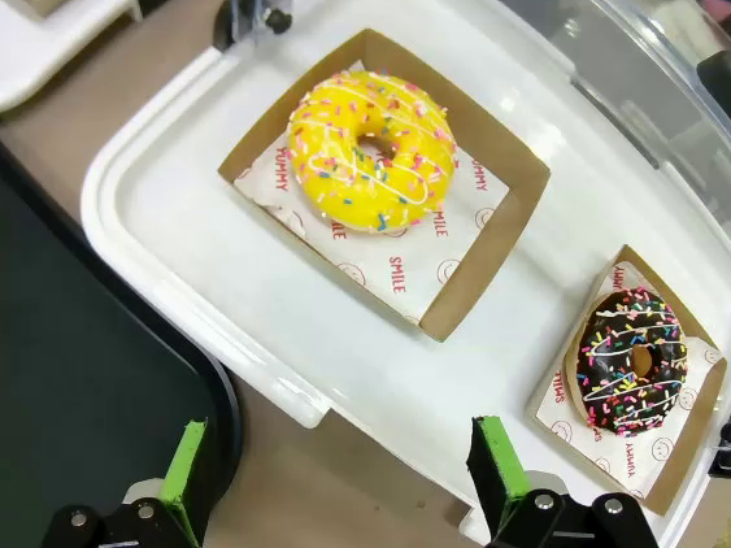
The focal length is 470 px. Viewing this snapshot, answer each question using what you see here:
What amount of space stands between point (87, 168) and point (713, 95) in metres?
0.299

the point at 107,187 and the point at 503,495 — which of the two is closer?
the point at 503,495

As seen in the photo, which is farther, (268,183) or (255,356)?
(268,183)

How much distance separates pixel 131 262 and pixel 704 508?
1.490 ft

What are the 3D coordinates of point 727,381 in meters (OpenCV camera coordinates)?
(0.282, 0.083, 0.282)

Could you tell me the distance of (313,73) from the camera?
9.85 inches

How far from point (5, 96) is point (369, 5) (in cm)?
25.2

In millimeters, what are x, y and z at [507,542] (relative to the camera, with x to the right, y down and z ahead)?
(27, 51, 76)

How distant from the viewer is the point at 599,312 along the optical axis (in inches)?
9.95

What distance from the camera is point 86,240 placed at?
0.228 m

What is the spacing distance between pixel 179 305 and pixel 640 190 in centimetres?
32.8

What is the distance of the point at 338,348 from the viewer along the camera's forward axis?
0.249 meters

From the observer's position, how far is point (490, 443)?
0.369 feet

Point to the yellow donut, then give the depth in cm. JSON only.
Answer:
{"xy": [370, 153], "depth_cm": 25.3}

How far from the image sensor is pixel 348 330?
252 mm

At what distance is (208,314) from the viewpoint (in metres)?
0.220

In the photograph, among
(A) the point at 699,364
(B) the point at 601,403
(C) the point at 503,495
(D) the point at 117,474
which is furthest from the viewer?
(A) the point at 699,364

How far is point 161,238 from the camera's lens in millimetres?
238
